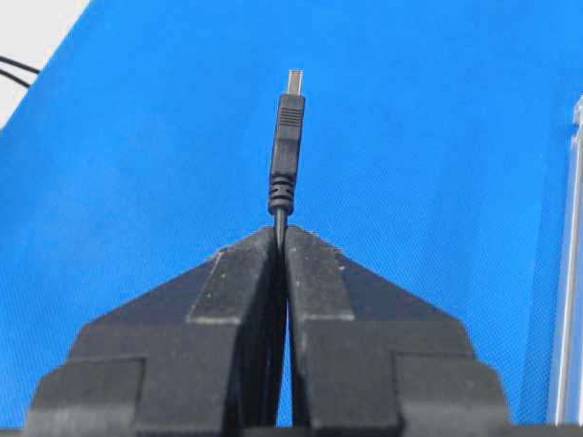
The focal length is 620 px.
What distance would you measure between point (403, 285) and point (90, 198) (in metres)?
0.14

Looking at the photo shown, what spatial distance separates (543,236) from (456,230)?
3.8 centimetres

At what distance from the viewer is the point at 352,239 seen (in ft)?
0.90

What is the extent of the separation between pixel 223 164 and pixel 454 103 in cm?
12.1

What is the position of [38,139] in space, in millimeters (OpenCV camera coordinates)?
(-122, -38, 301)

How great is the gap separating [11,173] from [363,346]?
0.842ft

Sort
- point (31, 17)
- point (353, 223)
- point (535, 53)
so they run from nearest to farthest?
point (353, 223) < point (535, 53) < point (31, 17)

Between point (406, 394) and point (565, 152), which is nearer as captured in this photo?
point (406, 394)

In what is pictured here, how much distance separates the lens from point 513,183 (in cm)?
29.1

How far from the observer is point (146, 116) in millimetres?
309

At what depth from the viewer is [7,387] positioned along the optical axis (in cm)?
23.6

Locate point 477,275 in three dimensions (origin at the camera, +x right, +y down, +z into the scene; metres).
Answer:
(0.079, 0.024, 0.265)

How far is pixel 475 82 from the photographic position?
32.4cm

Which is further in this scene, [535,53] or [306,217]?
[535,53]

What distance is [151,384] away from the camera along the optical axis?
68mm

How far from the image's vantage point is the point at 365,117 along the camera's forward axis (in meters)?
0.31

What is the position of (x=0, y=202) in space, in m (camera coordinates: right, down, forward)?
(-0.131, -0.007, 0.280)

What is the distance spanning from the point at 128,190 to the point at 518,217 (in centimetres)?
17.7

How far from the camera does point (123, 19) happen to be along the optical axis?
0.35m

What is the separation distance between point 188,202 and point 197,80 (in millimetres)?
76

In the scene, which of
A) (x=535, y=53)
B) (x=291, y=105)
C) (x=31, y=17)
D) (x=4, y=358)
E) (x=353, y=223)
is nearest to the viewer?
(x=291, y=105)

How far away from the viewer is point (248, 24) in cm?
34.6

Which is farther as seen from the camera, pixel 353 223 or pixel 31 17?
pixel 31 17
